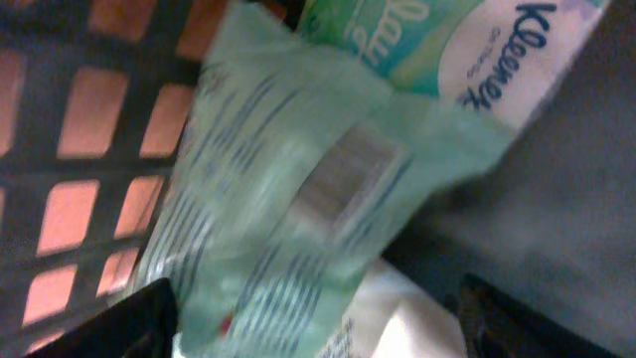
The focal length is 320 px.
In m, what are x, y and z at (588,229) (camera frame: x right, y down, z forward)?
(0.086, 0.016, 0.102)

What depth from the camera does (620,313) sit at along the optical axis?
0.101 m

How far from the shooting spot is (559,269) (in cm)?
10.7

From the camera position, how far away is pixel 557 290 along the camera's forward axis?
0.354ft

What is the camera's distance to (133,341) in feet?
0.242

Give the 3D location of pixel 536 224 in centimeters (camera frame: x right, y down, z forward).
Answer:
(7.4, 1.5, 10.9)

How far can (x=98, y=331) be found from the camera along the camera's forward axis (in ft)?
0.209

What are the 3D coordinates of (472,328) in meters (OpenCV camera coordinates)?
(0.041, 0.040, 0.085)

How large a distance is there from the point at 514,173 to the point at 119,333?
0.122 meters

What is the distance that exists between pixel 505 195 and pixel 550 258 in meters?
0.025

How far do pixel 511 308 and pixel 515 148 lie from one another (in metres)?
0.057

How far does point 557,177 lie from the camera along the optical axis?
104 mm

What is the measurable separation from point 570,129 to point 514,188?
24 millimetres

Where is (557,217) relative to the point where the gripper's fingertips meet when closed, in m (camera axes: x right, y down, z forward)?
(0.080, -0.021, 0.010)

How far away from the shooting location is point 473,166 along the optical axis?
0.105m

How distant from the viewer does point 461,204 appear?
11.9cm

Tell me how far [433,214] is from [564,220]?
0.136 feet

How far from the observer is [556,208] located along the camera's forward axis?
10.5cm
